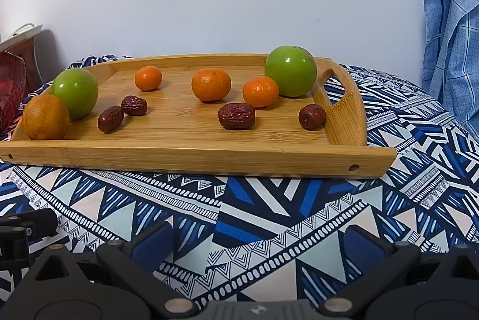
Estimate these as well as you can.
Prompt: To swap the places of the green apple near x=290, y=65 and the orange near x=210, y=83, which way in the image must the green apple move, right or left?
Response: Left.

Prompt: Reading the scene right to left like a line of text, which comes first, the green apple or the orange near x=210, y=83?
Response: The green apple.

